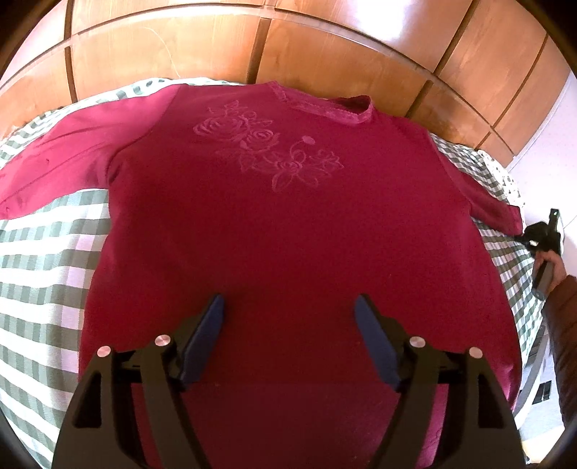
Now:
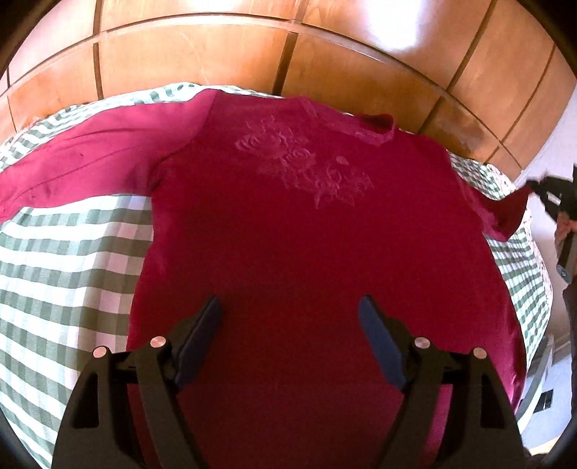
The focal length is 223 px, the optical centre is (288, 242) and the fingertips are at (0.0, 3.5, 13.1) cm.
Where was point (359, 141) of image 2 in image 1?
[329, 121]
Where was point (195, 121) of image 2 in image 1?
[155, 111]
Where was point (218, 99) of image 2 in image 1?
[183, 90]
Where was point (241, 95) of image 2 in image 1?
[210, 85]
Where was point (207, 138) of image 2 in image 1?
[165, 126]
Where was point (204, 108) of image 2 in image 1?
[166, 99]
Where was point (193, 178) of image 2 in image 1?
[148, 166]
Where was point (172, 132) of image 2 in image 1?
[131, 125]
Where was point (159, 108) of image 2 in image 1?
[121, 104]
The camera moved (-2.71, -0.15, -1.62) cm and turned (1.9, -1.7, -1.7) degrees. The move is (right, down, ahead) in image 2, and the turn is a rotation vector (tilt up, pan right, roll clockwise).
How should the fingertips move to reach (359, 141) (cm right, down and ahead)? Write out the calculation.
Match in image 1: (329, 121)
Lens distortion: too large to triangulate
Estimated depth: about 24.1 cm
Right of the camera: about 8.6 cm
Down from the camera: about -12.2 cm
Offset = (right, down, depth) - fingertips = (8.6, -12.2, 24.1) - (0.0, 3.5, 13.1) = (8.6, -15.7, 11.0) cm
If I closed now, would that point be between the fingertips? no
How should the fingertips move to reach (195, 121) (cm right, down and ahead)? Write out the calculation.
Match in image 1: (155, 111)
Lens distortion: too large to triangulate
Estimated depth: about 19.0 cm
Right of the camera: about -9.6 cm
Down from the camera: about -12.5 cm
Offset = (right, down, depth) - fingertips = (-9.6, -12.5, 19.0) - (0.0, 3.5, 13.1) = (-9.6, -16.0, 5.9) cm
If I closed now, would that point be between the fingertips? no
